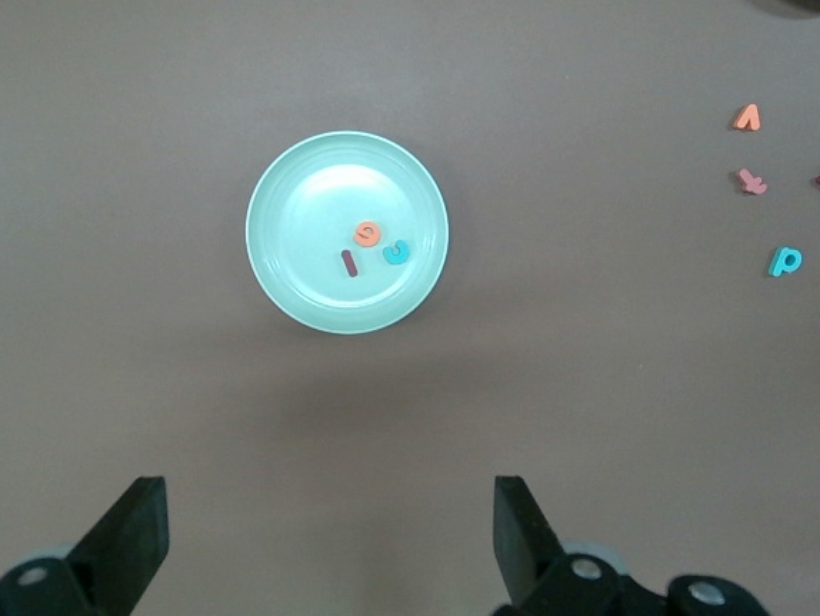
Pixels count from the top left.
To fit around the green plate at (336, 183), the fingers should spread 7.7 inches.
